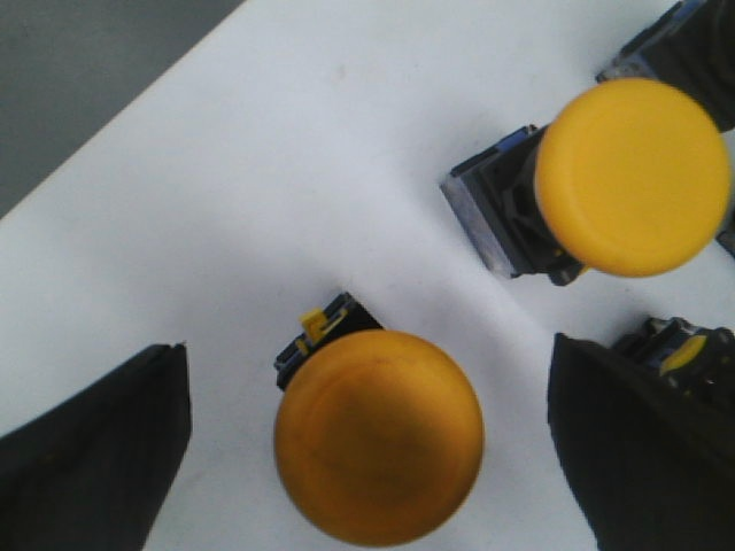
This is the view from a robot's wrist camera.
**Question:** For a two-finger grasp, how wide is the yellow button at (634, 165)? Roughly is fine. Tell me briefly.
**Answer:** My estimate is 4 cm.

